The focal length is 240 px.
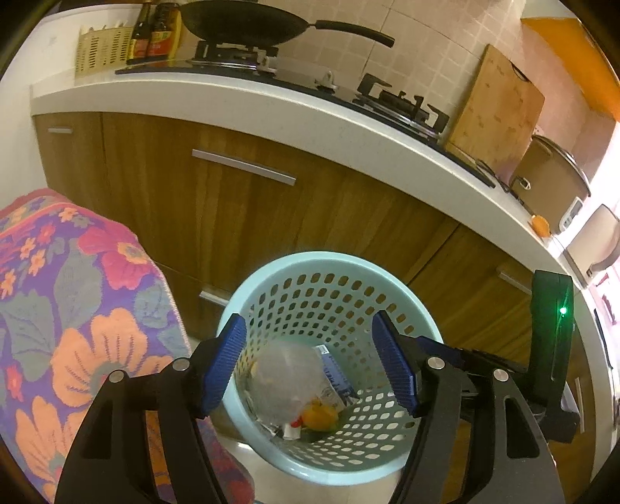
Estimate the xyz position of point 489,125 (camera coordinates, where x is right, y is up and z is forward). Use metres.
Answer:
(0.610, 0.446, 0.541)

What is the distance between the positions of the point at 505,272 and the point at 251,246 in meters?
0.45

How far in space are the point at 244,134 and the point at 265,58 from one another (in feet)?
0.51

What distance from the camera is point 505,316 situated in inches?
15.64

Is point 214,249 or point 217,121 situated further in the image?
point 214,249

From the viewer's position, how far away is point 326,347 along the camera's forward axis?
17.06 inches

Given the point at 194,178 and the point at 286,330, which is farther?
the point at 286,330

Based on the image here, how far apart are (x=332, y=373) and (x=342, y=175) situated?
321 mm

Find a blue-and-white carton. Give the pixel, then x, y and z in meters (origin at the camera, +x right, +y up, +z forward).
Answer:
(337,376), at (0.049, -0.210, 0.381)

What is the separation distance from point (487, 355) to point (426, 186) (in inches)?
7.71

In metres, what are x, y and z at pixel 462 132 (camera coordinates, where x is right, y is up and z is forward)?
(0.504, 0.411, 0.585)

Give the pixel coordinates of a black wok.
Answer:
(248, 19)

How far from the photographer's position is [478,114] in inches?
20.93

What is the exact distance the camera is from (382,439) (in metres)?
0.22

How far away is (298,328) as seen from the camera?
0.41 meters

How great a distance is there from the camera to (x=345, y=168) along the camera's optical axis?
263 mm

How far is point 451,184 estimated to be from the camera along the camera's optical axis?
0.23 meters

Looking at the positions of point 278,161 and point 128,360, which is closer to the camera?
point 128,360

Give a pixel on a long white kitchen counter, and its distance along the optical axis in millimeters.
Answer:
[271,113], 217 millimeters

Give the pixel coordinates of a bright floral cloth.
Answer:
[69, 310]

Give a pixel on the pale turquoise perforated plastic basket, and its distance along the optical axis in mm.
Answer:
[422, 321], 289 mm

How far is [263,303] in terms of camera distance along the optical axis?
28.9cm
